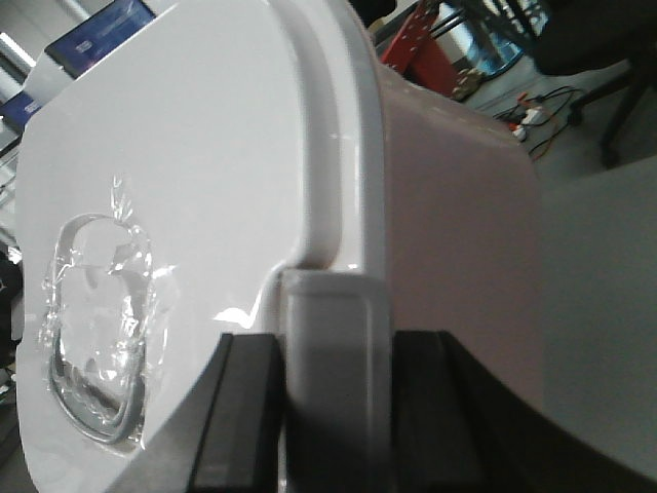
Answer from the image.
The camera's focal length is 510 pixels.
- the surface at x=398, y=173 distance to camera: 0.184 m.
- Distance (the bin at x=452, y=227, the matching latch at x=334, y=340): 0.107 m.
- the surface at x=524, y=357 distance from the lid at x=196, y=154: 0.173 m.
